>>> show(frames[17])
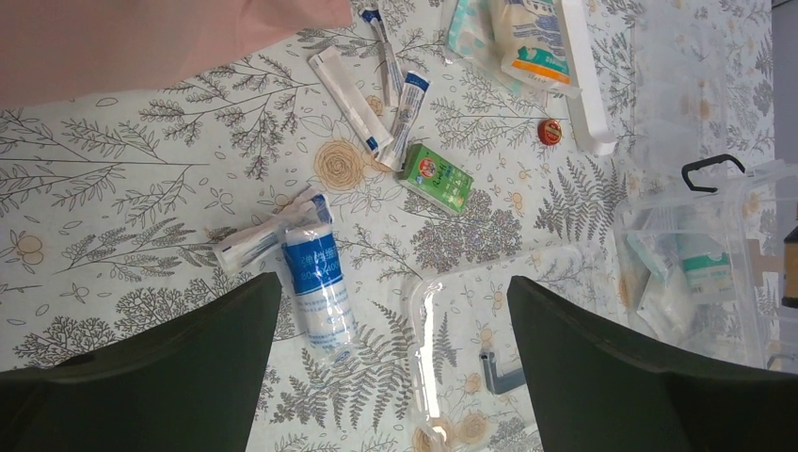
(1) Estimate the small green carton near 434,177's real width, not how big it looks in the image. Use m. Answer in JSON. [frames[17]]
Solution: {"result_m": 0.036}
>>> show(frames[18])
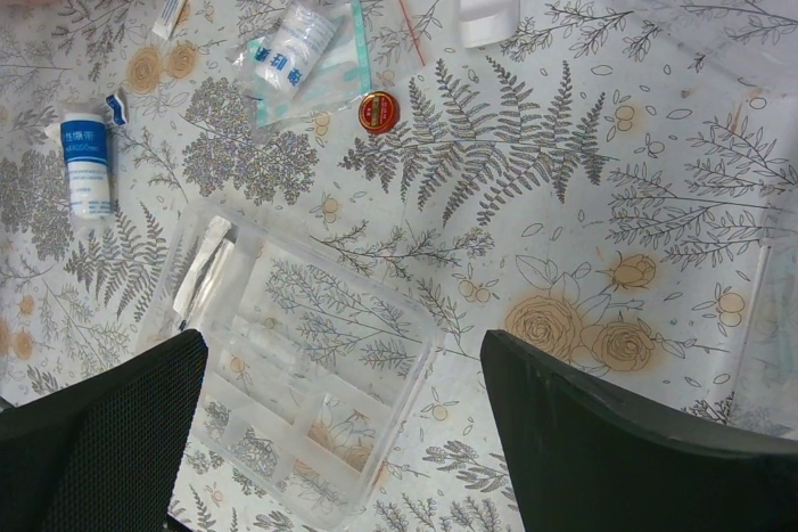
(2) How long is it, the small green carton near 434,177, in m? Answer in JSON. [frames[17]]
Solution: {"result_m": 0.061}
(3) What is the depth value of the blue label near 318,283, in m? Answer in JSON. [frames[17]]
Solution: {"result_m": 0.265}
